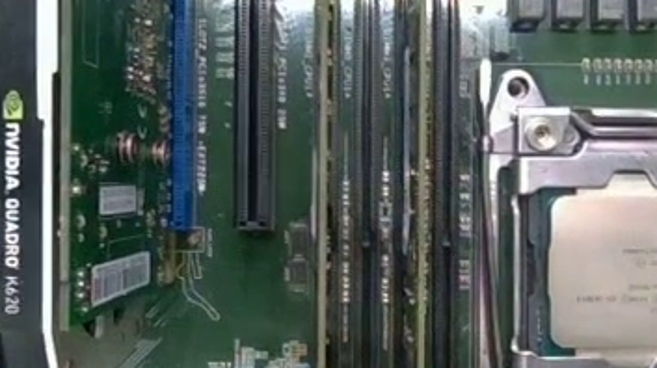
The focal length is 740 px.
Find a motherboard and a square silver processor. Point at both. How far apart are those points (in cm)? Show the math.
Motherboard: pixel (280, 108), depth ≈ 19.0 cm
Square silver processor: pixel (631, 253), depth ≈ 18.6 cm
Gap in the image plane ≈ 9.6 cm
Depth gap = 19.0 - 18.6 = 0.4 cm
Straight-line distance = √(gap in the image plane² + depth gap²) = √(9.6² + 0.4²) = 9.6 cm
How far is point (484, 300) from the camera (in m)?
0.19
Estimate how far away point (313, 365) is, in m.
0.19
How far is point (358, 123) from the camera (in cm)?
18.9
